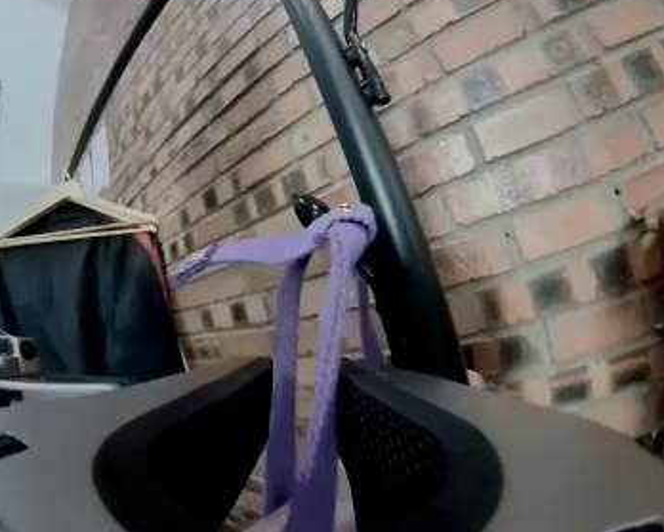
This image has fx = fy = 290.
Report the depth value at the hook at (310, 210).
16.3 centimeters
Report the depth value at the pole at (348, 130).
14.0 centimeters
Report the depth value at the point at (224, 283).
56.5 centimeters
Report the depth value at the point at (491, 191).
30.8 centimeters
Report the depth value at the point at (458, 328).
35.3 centimeters
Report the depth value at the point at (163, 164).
64.1 centimeters
